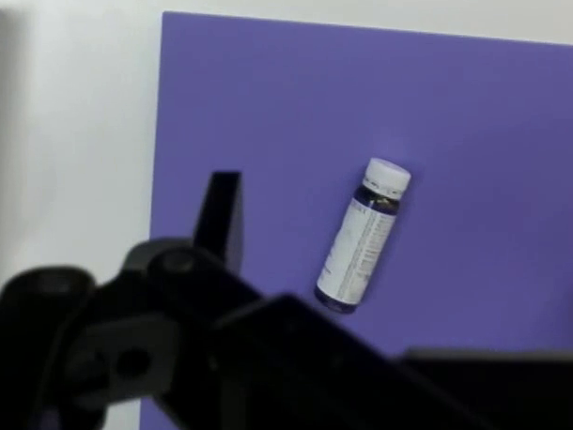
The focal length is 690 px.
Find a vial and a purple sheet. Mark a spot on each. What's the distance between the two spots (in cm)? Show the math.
Vial: pixel (370, 216), depth ≈ 34.4 cm
Purple sheet: pixel (520, 122), depth ≈ 35.5 cm
Offset in the image plane ≈ 9.1 cm
Depth offset = 35.5 - 34.4 = 1.1 cm
Distance = √(offset in the image plane² + depth offset²) = √(9.1² + 1.1²) = 9.2 cm
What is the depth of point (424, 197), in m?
0.36
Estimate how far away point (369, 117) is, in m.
0.36
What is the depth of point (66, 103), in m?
0.36
